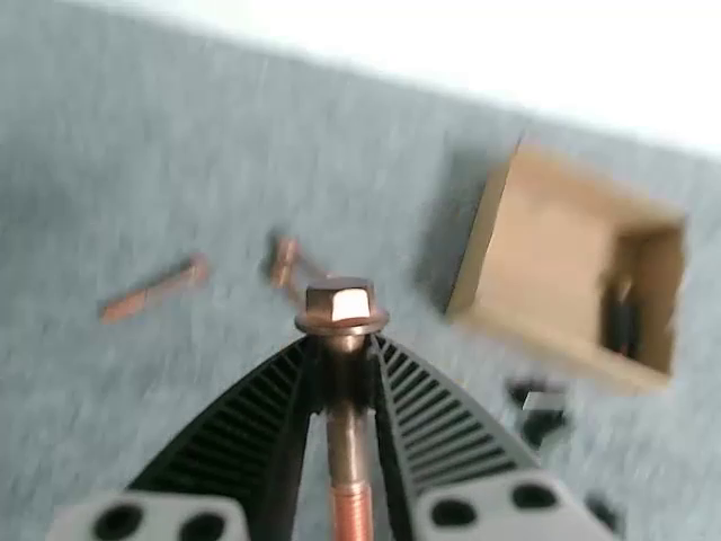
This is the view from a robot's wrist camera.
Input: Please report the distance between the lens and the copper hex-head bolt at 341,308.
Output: Around 11.3 centimetres
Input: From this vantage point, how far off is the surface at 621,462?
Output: Around 37.5 centimetres
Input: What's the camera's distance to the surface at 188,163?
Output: Around 38.7 centimetres
